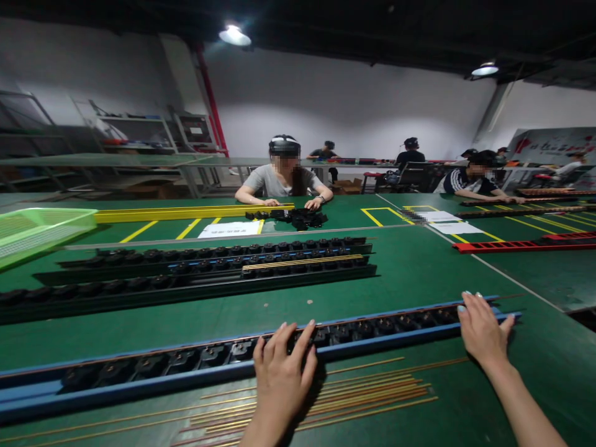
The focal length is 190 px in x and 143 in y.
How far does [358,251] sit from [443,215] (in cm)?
72.8

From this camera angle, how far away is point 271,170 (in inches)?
52.49

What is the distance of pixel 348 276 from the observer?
1.727ft

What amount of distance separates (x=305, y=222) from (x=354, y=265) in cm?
43.0

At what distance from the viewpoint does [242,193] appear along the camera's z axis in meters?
1.316

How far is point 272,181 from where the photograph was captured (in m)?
1.415

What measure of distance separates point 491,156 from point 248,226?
72.84 inches

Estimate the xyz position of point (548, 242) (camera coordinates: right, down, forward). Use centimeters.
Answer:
(104.4, 10.7, 61.5)

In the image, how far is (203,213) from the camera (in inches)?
43.34

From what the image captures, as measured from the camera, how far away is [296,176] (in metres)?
1.387

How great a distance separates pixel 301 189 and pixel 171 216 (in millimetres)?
779

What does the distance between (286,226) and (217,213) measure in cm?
40.0

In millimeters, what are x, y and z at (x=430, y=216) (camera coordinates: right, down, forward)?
(732, -51, 953)

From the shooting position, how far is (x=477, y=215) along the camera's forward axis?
941 mm

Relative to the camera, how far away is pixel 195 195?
4034mm

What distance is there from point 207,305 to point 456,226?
1067 mm

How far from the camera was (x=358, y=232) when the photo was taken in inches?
31.33

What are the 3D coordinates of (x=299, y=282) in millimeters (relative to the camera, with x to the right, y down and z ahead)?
(8, 205, 514)
